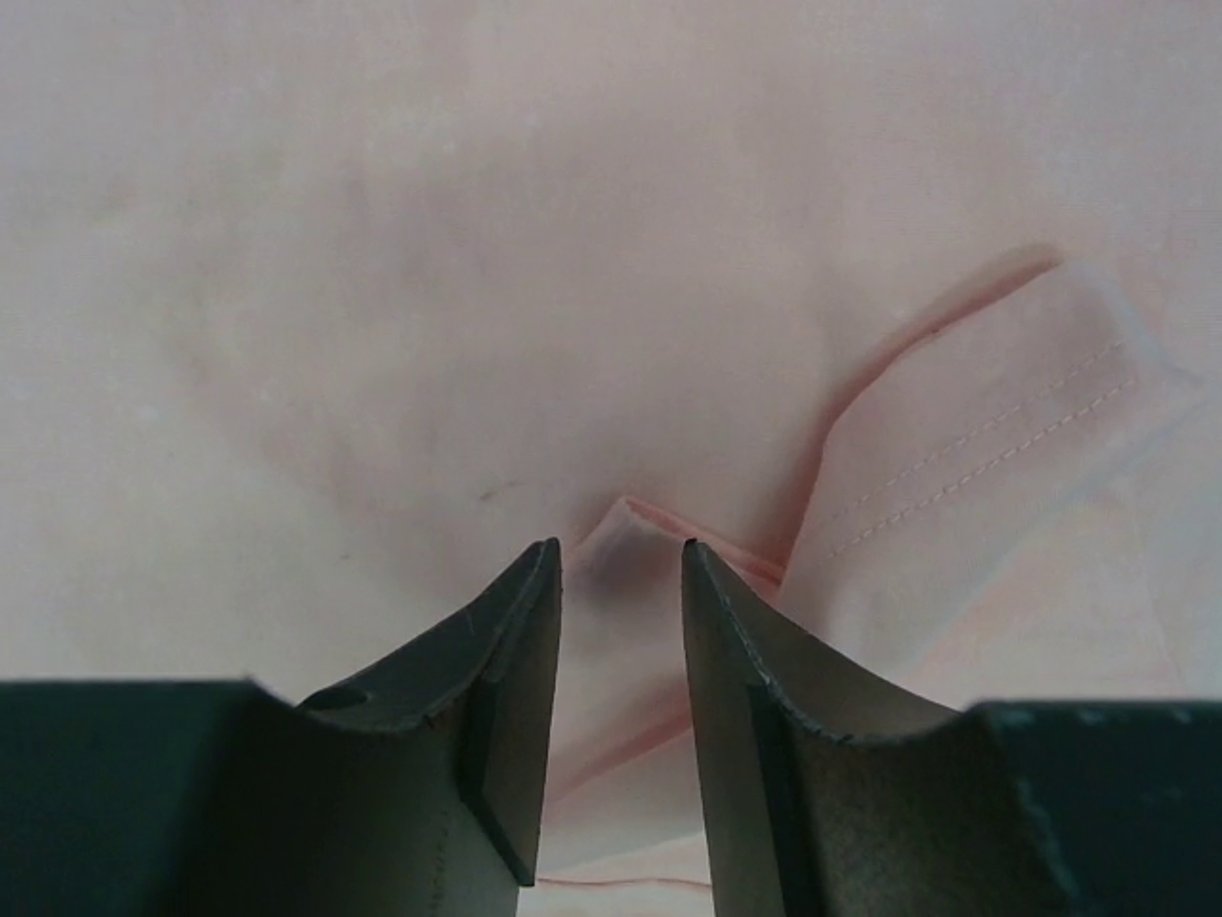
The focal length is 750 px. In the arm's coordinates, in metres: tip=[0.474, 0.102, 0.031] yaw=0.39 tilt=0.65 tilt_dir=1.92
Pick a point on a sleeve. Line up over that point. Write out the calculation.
Sleeve: pixel (993, 423)
Where the gripper would land: (617, 535)
Offset right in the picture ≈ 0.080 m
Offset up in the picture ≈ 0.026 m
Picture right, in the arm's axes = (cos(yaw), sin(yaw)) = (cos(0.39), sin(0.39)) = (0.925, 0.380)
Picture up, in the arm's axes = (-sin(yaw), cos(yaw)) = (-0.380, 0.925)
Move = offset right × picture right + offset up × picture up = 0.080 × (0.925, 0.380) + 0.026 × (-0.380, 0.925) = (0.064, 0.054) m
Goal = tip + move = (0.474, 0.102) + (0.064, 0.054) = (0.538, 0.156) m
Length of the move = √(0.064² + 0.054²) = 0.084 m
Lined up already (within 0.02 m)? 0.084 ≥ 0.02, so no
